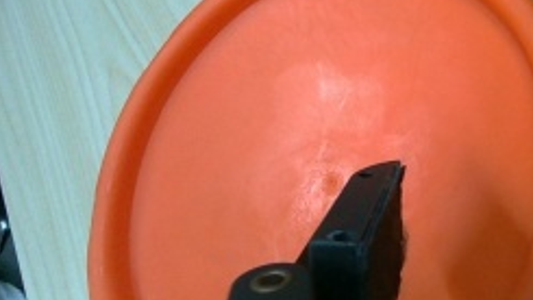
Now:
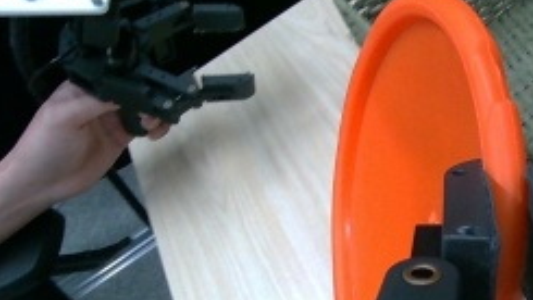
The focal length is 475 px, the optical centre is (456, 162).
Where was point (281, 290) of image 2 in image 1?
[115, 7]
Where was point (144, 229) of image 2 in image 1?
hidden
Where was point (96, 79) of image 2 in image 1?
out of view
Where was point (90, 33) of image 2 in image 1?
out of view
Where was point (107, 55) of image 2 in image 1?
out of view
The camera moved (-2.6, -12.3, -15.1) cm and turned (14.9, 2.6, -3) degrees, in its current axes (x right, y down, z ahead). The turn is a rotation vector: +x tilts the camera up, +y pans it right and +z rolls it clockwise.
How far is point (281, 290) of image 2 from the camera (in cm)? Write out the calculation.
Same point in image 1: (115, 7)
Lens distortion: small
With the camera's turn undone = (115, 7) rotated by (-14.9, -2.6, 3) degrees = (106, 115)
Shift in x = 106 − 281 = -175 px
Pixels from centre = 106 − 456 = -350 px
Depth = (focal length × move right − pixels from centre × move ahead) / shift = (475 × (-2.6) − (-350) × (-15.1)) / (-175) = (-1235 − 5285) / (-175) = -6520 / (-175) = 37.3 cm
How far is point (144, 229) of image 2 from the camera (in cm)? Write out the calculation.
Same point in image 1: hidden, so can't triangulate
Depth ≈ 141.0 cm
